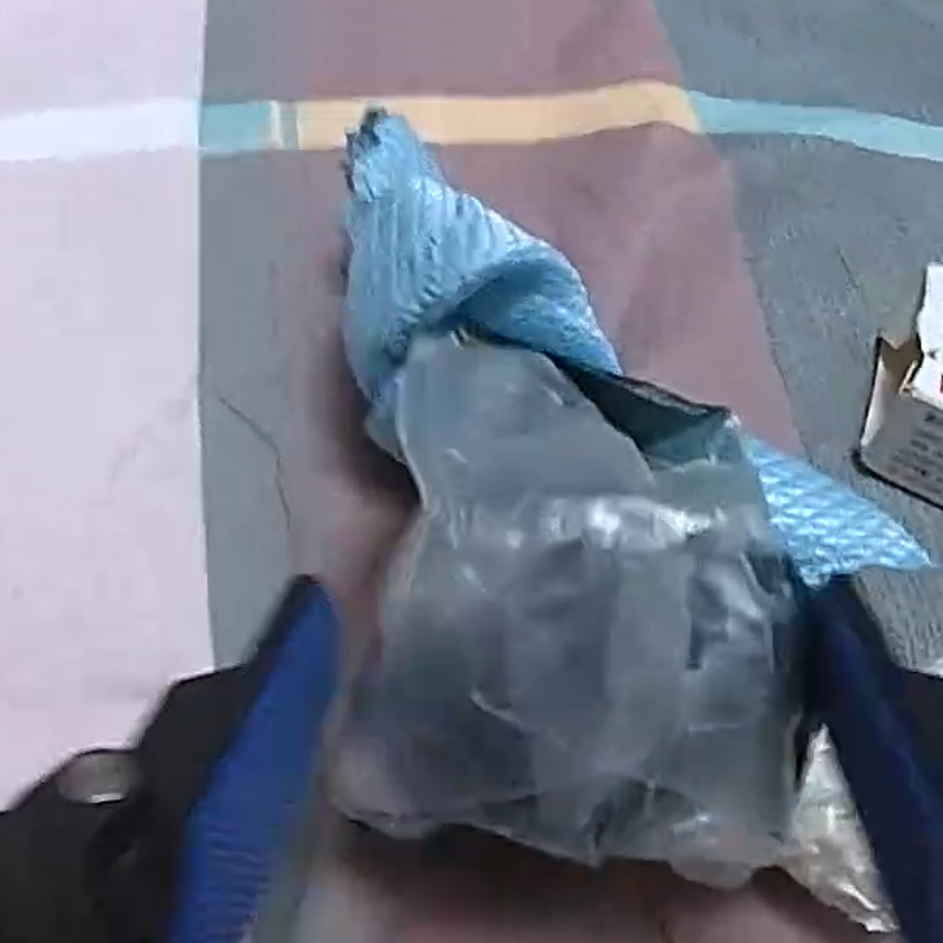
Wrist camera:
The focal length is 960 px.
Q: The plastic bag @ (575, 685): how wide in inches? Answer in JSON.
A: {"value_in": 1.8}
